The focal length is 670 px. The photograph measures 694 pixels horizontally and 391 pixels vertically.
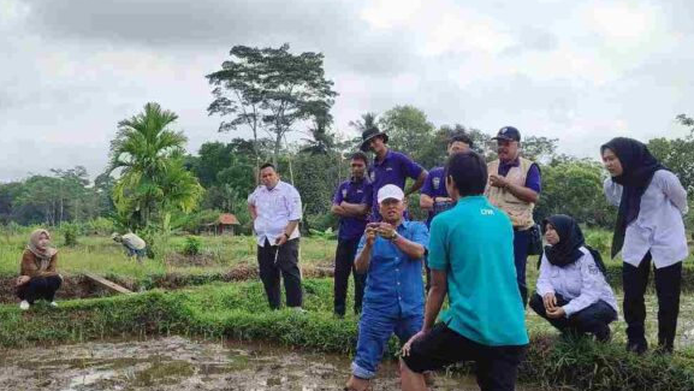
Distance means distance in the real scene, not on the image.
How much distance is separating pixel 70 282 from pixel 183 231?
18.9m

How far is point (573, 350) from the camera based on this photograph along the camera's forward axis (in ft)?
17.0

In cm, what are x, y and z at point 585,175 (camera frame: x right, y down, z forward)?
(1248, -106, 3557)

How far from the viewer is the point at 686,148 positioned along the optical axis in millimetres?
33773

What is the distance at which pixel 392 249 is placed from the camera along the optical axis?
454 centimetres

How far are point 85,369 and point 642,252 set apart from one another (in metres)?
4.70

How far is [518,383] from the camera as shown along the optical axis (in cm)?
534

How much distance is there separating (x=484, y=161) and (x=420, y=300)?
1490 mm

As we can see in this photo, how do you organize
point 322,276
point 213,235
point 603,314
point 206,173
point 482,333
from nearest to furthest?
1. point 482,333
2. point 603,314
3. point 322,276
4. point 213,235
5. point 206,173

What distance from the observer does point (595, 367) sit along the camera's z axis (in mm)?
4985

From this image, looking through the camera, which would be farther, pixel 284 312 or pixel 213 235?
pixel 213 235

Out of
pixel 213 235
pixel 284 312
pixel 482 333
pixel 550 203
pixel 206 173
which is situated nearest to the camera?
pixel 482 333

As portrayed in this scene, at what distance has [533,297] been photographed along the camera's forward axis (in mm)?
5439

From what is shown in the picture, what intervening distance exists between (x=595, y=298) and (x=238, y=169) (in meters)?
37.6

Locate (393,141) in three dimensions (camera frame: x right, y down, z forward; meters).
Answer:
(3.02, -3.50, 43.47)

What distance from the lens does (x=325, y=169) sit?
129 feet

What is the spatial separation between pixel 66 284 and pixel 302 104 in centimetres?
3033

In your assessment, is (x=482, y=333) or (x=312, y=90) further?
(x=312, y=90)

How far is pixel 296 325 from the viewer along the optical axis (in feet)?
22.2

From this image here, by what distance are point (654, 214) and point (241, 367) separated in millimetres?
3637

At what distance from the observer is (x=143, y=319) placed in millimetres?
7679

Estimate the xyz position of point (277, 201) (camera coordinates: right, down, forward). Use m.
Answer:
(-0.80, 0.07, 7.56)
